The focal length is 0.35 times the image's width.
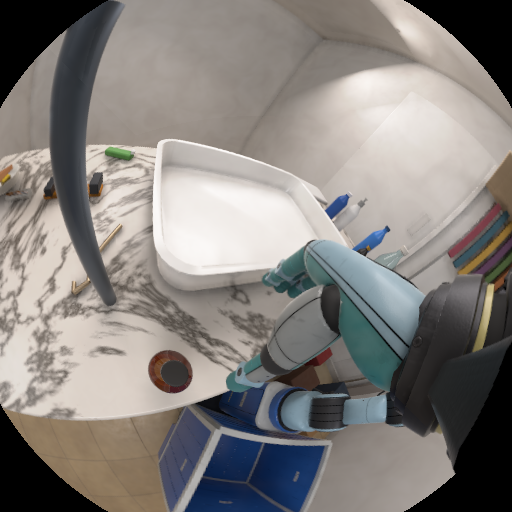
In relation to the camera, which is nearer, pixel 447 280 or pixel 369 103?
pixel 447 280

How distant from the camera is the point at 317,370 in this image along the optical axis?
4.519ft

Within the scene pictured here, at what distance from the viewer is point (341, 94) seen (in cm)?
113.1

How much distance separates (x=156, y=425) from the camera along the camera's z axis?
1.938 feet

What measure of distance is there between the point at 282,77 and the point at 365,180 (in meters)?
1.973

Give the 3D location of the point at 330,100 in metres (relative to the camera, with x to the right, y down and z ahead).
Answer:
(0.782, -1.632, 1.247)

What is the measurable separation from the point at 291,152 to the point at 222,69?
4.750ft

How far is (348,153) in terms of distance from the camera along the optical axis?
124.5cm

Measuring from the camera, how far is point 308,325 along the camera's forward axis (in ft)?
0.266

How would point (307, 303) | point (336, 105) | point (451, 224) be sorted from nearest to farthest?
point (307, 303)
point (451, 224)
point (336, 105)

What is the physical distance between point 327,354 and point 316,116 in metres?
2.366

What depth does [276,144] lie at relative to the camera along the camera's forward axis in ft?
6.343

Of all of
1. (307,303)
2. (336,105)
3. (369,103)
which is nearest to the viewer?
(307,303)

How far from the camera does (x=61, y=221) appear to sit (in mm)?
214

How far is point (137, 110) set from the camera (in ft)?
4.342

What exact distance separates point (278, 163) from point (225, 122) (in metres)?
1.062

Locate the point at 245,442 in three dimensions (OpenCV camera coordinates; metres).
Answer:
(-0.061, 1.083, 0.625)

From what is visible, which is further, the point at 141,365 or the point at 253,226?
the point at 253,226

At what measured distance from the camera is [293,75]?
1.529m

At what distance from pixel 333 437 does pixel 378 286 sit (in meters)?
1.954

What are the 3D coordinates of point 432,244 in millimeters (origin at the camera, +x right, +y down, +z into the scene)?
(1203, -78, 787)

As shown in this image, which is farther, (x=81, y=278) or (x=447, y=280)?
(x=447, y=280)

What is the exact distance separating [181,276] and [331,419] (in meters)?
0.543
